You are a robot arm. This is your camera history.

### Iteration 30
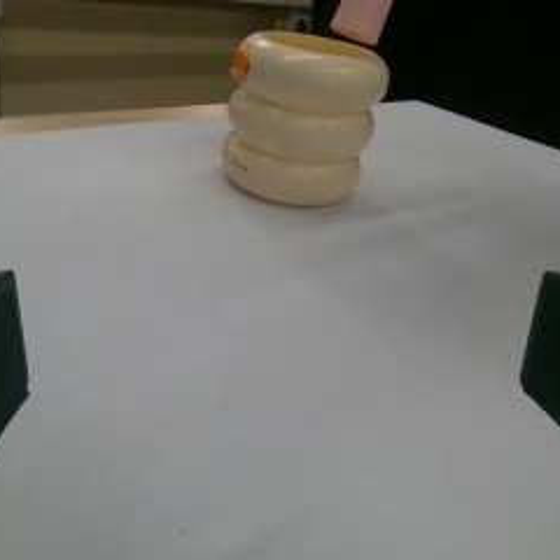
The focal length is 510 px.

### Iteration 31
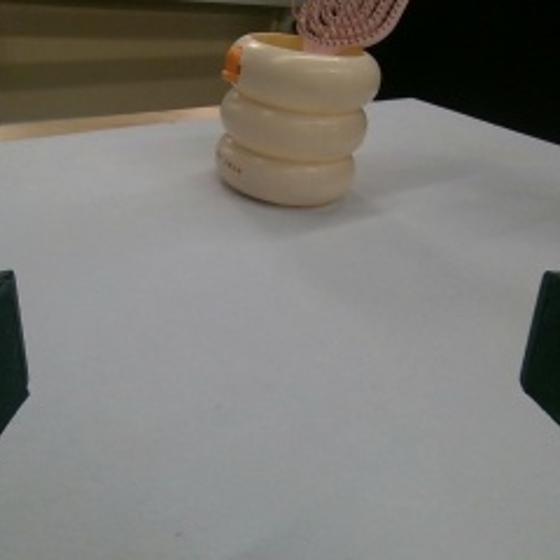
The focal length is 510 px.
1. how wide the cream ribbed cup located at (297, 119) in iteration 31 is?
9.7 cm
